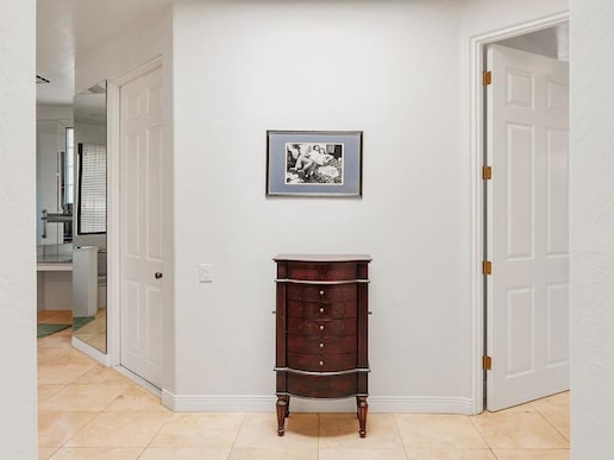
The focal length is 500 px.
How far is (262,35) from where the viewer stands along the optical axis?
324 centimetres

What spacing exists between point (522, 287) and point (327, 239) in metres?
1.34

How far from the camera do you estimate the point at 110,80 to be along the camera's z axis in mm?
4110

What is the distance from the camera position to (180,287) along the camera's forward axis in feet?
10.8

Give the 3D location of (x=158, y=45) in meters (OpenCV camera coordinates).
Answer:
(-1.01, -1.26, 3.49)

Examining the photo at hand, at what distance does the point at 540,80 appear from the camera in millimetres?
3361

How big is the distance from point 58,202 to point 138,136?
3.61 m

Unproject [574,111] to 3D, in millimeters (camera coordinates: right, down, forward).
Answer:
(596, -266, 1083)

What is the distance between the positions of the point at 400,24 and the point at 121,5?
6.06 ft

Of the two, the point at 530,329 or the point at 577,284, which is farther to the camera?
the point at 530,329

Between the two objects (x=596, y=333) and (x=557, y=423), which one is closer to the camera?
(x=596, y=333)

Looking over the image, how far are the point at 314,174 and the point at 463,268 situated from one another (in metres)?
1.13

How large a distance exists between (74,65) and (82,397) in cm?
302

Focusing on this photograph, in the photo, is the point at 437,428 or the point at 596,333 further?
the point at 437,428

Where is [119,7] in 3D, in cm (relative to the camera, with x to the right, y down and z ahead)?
(-125, -149, 344)

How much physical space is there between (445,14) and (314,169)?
1298mm

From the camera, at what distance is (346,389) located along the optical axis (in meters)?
2.87

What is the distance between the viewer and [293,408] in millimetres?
3231

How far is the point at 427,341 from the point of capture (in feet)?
10.5

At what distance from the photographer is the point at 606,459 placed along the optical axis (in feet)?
3.21

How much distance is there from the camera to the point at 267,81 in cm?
324
